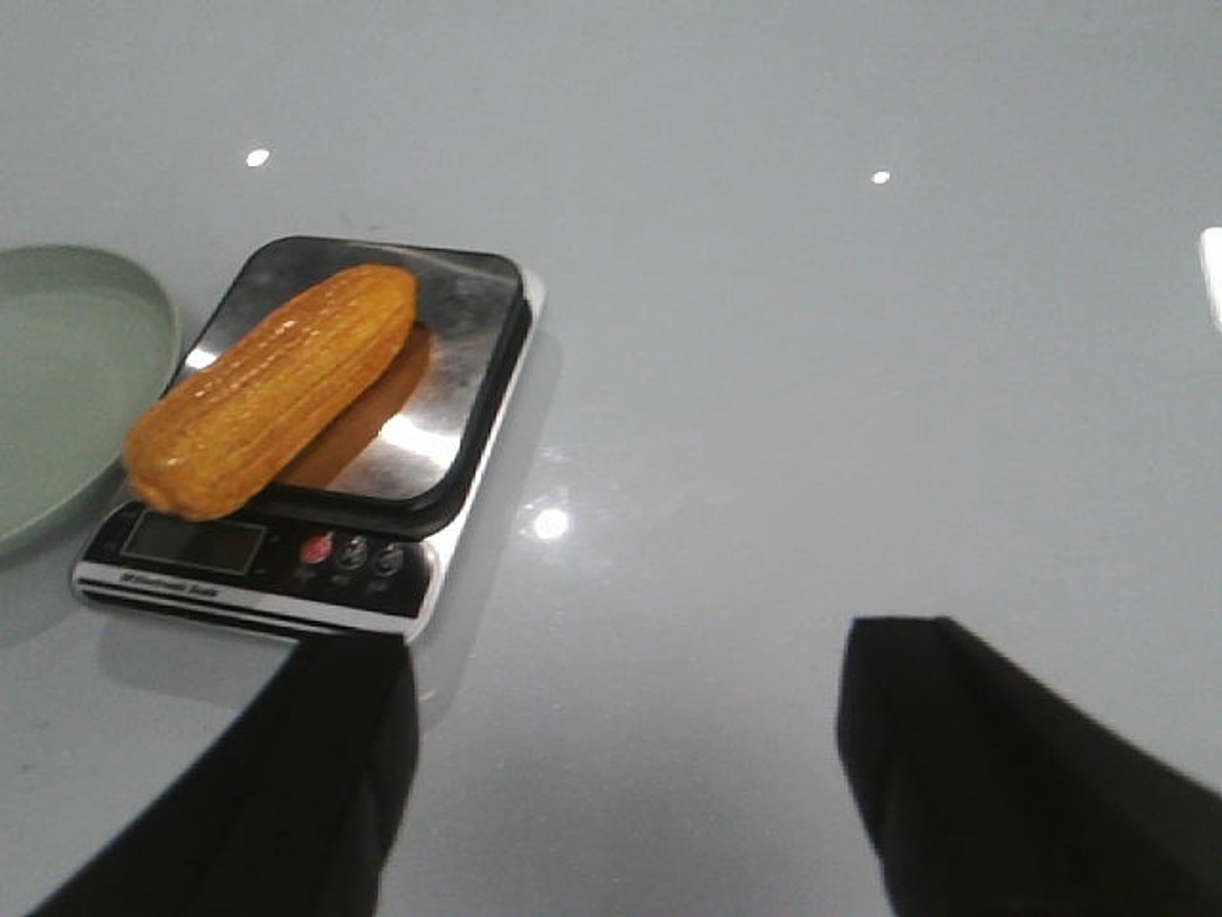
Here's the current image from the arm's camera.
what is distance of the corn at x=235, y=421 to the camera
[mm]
340 millimetres
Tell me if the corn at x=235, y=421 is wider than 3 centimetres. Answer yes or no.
yes
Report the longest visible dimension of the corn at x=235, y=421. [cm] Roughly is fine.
14 centimetres
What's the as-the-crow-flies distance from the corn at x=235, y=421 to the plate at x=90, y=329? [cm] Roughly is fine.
19 centimetres
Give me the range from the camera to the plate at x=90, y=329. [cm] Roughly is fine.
47 centimetres
